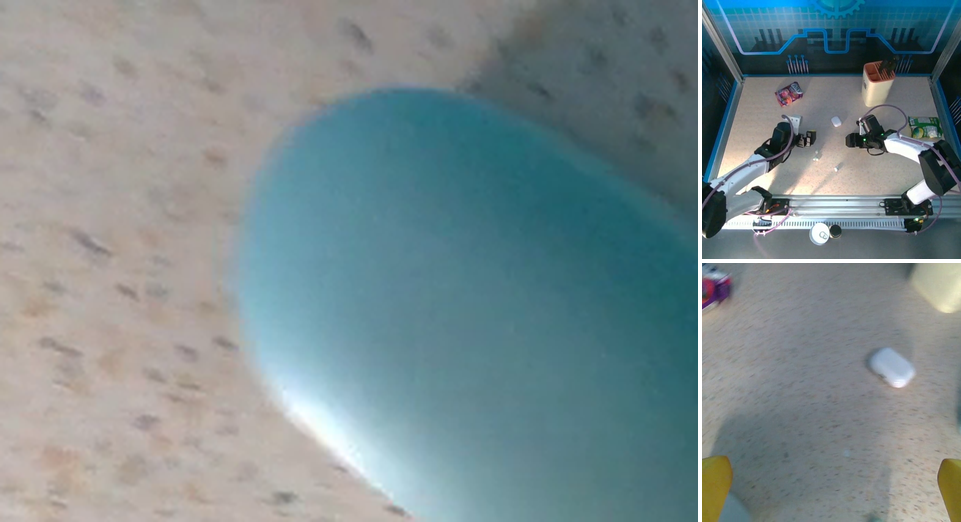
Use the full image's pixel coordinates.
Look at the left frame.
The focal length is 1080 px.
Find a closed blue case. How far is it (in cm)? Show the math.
Location: (506, 339)
Endpoints: (390, 495), (613, 168)
Size in pixels = √((613 − 390)² + (495 − 168)²) = 396 px
Actual size ≈ 4.0 cm
Depth = focal length × actual size / size in pixels = 1080 × 4.0 / 396 = 10.9 cm
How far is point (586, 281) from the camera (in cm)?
10.2
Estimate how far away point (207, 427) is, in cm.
15.0
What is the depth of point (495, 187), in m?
0.105
